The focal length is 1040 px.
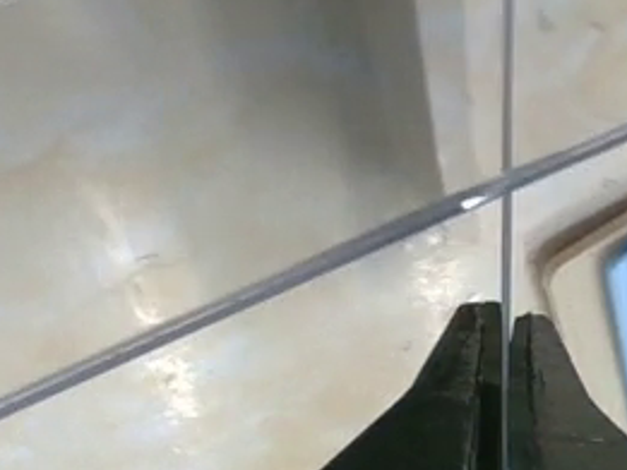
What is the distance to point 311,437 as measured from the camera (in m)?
0.223

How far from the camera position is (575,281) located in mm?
217

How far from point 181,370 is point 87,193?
47 millimetres

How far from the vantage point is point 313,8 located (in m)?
0.151

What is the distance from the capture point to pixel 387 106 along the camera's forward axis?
16.9 cm

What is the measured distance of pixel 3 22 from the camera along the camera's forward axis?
0.138 metres

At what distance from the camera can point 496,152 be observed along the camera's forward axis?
0.606ft

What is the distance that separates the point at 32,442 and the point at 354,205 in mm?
70

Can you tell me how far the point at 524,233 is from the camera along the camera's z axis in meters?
0.204

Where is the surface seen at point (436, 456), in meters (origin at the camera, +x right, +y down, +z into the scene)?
(0.011, 0.019, 0.090)

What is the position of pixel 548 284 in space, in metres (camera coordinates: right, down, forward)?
(0.050, 0.010, 0.215)

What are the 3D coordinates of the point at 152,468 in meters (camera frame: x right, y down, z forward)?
(-0.030, 0.045, 0.211)

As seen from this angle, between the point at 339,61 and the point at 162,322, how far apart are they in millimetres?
56

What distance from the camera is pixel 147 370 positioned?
19.1cm

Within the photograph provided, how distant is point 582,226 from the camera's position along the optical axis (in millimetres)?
209
